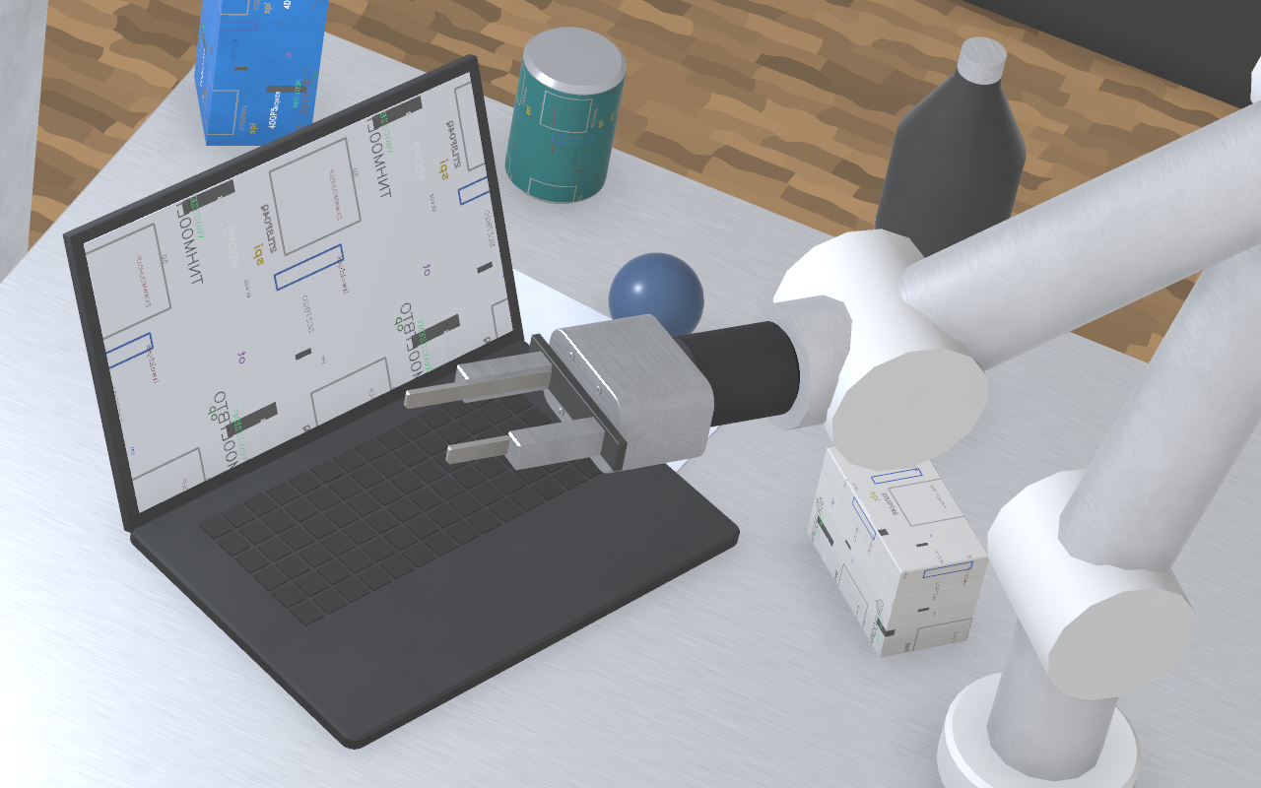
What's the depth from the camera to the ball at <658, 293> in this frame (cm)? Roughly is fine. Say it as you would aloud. three hundred thirty-three centimetres
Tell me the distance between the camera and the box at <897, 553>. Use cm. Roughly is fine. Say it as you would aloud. three hundred fifteen centimetres
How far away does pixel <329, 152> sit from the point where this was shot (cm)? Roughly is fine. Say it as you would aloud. three hundred nineteen centimetres
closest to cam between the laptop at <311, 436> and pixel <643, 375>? pixel <643, 375>
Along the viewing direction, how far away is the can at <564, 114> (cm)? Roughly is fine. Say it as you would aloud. three hundred forty-two centimetres
